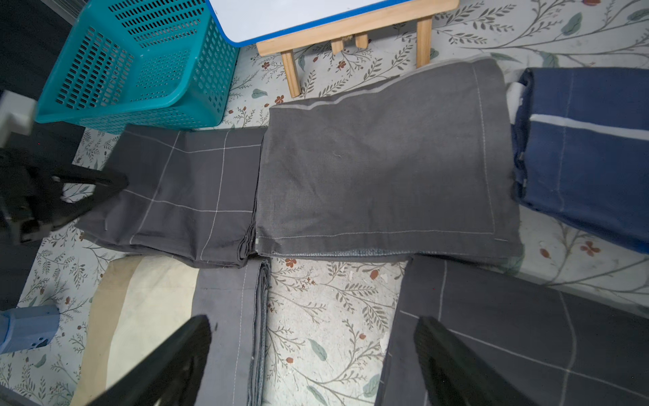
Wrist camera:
Input: Compute the displacement from the fingertips to the white strip near x=564, y=123 in the end-effector frame. (in inches) Return JSON. Count right and up and forward as positive.
Output: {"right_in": 9.5, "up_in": 2.0, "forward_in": 6.6}
